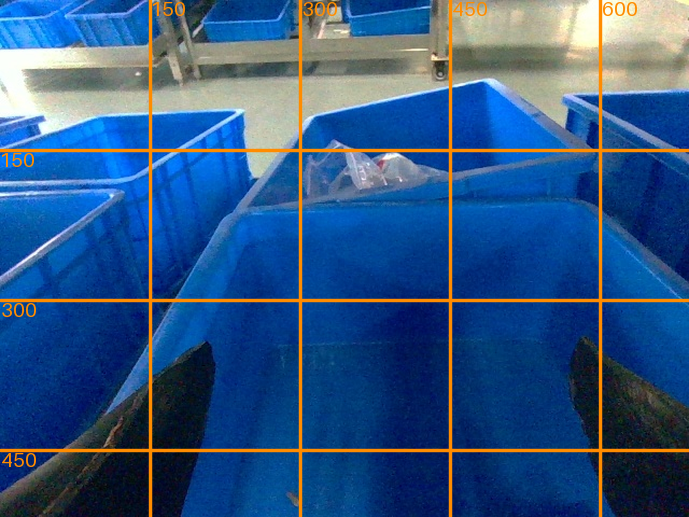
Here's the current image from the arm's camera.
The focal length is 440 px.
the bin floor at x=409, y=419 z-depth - 40 centimeters.
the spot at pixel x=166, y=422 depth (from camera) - 8 centimeters.
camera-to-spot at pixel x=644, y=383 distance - 8 centimeters.
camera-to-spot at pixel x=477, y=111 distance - 79 centimeters.
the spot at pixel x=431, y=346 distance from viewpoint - 47 centimeters.
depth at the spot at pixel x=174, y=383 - 9 centimeters.
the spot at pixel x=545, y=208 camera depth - 40 centimeters.
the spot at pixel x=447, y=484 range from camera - 35 centimeters.
